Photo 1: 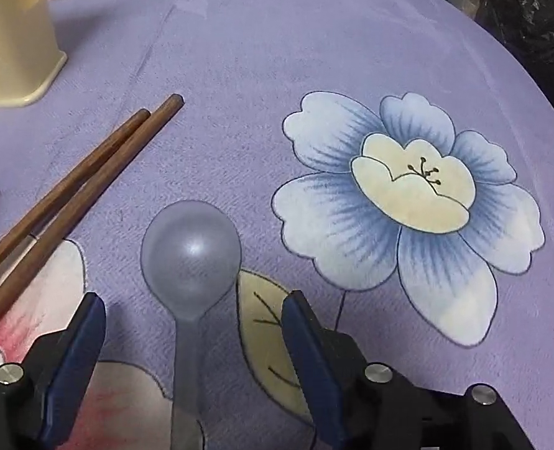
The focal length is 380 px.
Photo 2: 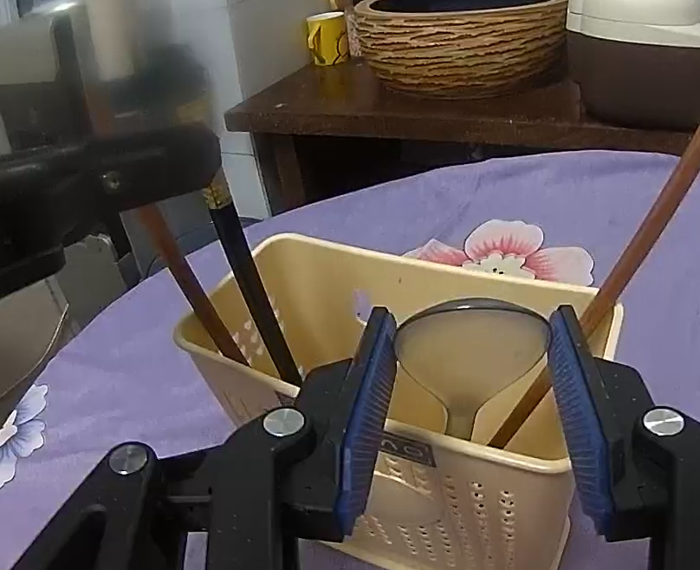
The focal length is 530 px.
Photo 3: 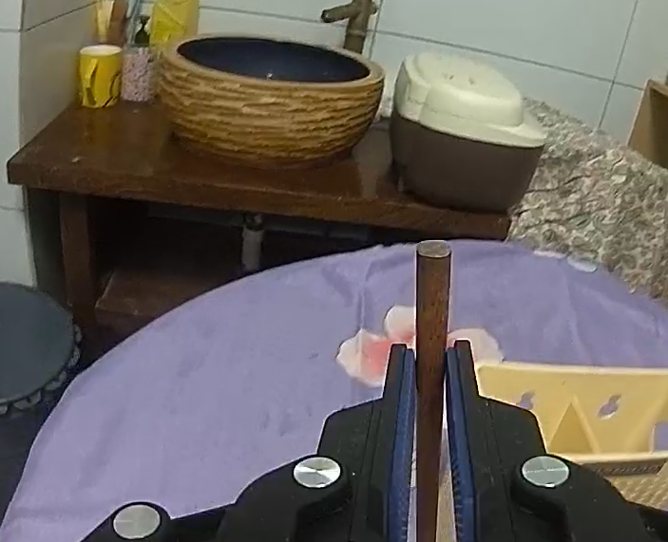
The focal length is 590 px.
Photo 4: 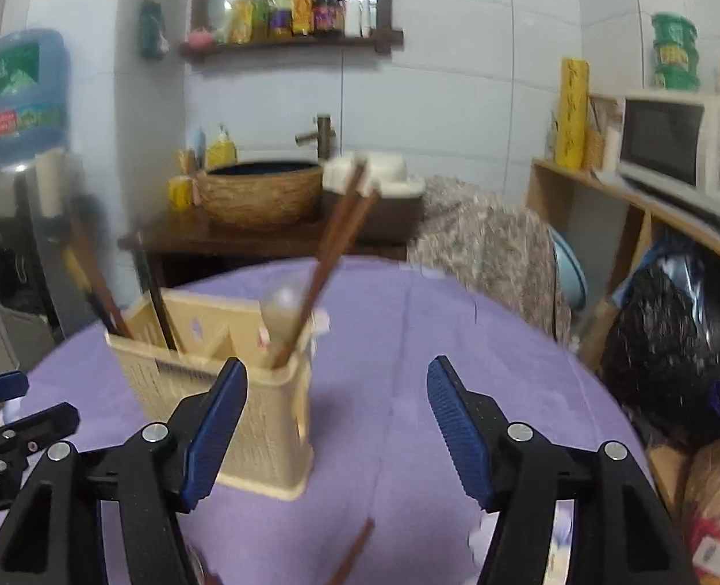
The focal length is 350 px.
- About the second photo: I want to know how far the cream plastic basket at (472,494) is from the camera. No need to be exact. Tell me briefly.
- Somewhere near 15 centimeters.
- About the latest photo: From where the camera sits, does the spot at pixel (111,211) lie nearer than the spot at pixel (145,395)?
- No.
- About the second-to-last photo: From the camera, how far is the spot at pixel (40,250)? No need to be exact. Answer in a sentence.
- I'd estimate 95 centimeters.
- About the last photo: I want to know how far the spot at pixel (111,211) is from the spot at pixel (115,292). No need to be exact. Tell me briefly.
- approx 29 centimeters
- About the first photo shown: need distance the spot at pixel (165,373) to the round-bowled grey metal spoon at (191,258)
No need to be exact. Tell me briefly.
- About 4 centimeters.
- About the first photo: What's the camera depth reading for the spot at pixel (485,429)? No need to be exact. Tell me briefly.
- Close to 6 centimeters.
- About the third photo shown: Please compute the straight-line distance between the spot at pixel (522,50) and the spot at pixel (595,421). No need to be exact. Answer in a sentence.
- I'd say 107 centimeters.
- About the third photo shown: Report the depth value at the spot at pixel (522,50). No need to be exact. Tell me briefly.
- Somewhere near 119 centimeters.
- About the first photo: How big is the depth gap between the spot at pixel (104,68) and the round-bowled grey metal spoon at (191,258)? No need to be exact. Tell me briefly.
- 7 centimeters, approximately.
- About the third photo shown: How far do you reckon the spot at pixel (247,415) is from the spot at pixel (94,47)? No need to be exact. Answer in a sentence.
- The distance is about 86 centimeters.
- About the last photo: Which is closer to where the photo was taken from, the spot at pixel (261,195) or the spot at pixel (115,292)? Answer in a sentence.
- The closer one is the spot at pixel (261,195).
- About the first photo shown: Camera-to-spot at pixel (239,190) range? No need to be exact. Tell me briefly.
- Roughly 16 centimeters.
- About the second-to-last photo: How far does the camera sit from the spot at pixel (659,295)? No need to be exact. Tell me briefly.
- 98 centimeters or so.
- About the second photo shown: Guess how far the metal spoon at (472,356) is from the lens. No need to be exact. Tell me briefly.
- Close to 13 centimeters.
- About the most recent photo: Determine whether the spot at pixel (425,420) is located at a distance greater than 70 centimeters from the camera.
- No.
